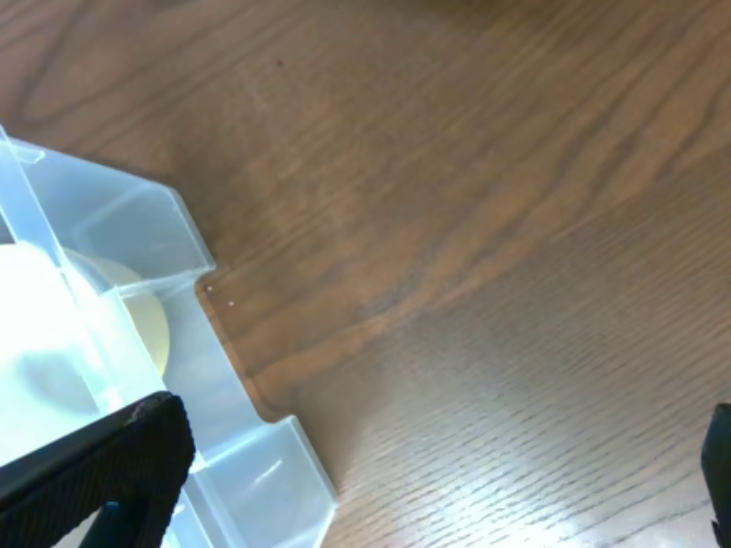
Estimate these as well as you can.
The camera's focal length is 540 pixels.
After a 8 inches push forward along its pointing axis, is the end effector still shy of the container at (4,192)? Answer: no
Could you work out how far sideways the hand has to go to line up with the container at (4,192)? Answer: That's 17.1 centimetres left.
